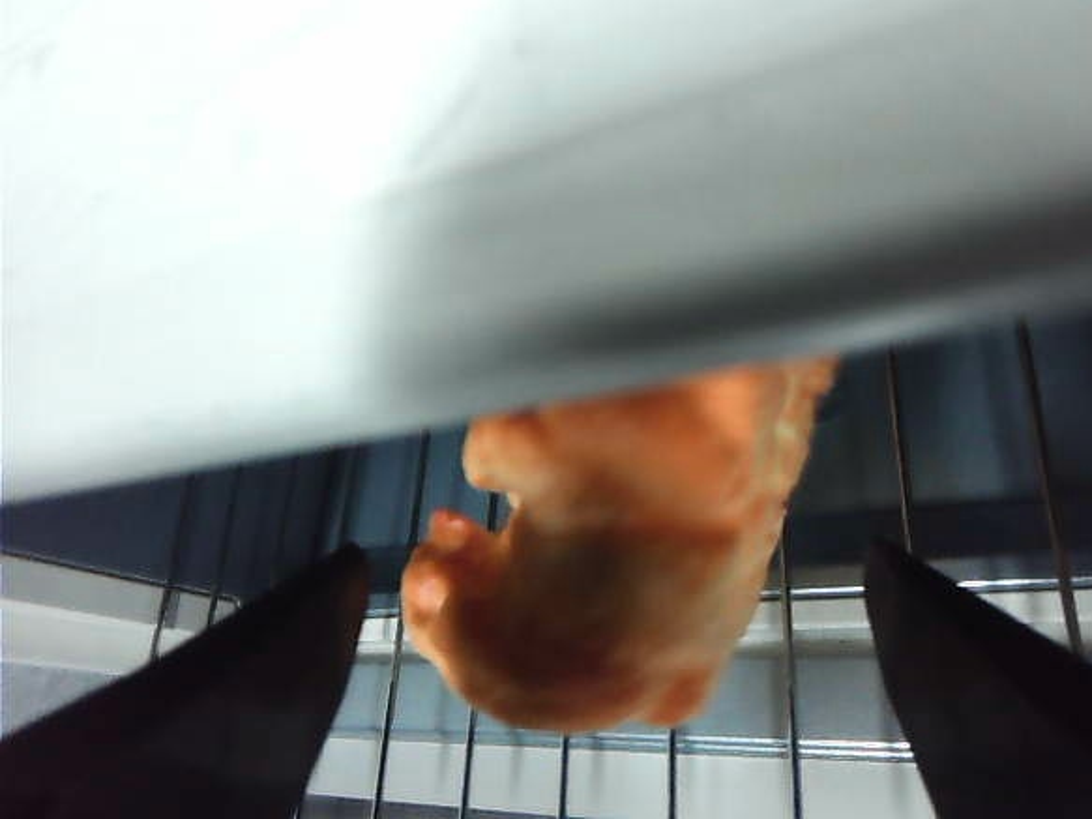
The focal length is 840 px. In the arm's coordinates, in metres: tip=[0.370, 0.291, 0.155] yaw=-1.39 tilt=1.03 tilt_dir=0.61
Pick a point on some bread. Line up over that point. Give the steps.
Bread: at (617, 557)
Going straight down, the gripper lands at: (621, 569)
Offset right in the image ≈ -0.004 m
Offset up in the image ≈ 0.003 m
Image right, in the arm's axes = (cos(yaw), sin(yaw)) = (cos(-1.39), sin(-1.39)) = (0.180, -0.984)
Image up, in the arm's axes = (-sin(yaw), cos(yaw)) = (0.984, 0.180)
Move = offset right * image right + offset up * image up = -0.004 * (0.180, -0.984) + 0.003 * (0.984, 0.180) = (0.002, 0.004) m
New position = tip + move = (0.370, 0.291) + (0.002, 0.004) = (0.372, 0.295) m
Distance to move = sqrt(0.002^2 + 0.004^2) = 0.004 m
Lined up before moving (within 0.02 m)? 0.004 < 0.02, so yes
